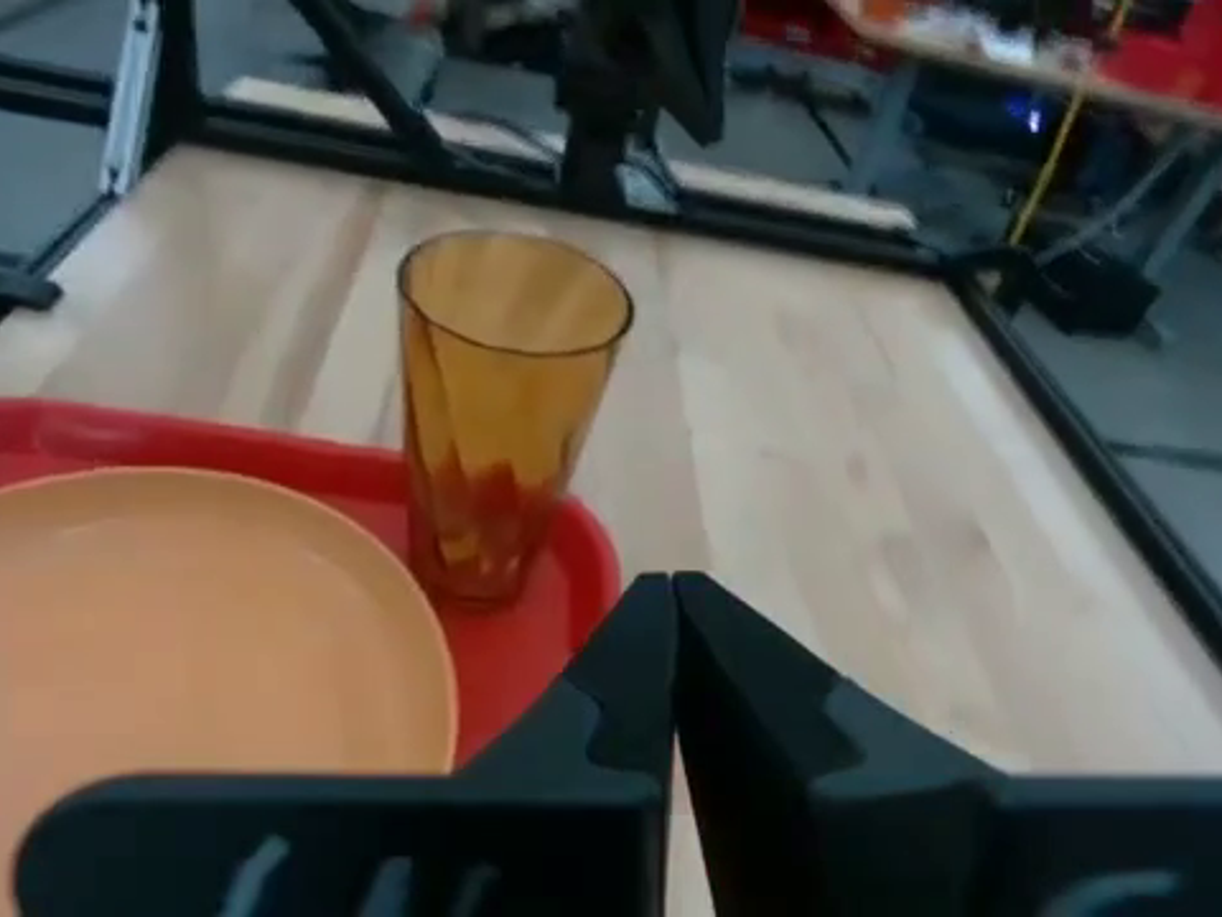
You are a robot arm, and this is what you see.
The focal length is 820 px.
(1) Does the width of the cup at pixel 518,306 exceed 10 centimeters? (yes/no)
Solution: No
(2) Compute the real length of the cup at pixel 518,306.
Solution: 14.5 centimeters
(3) How far does the camera sit from the plate?
Solution: 33.1 centimeters
(4) the depth at the cup at pixel 518,306?
Solution: 33.6 centimeters
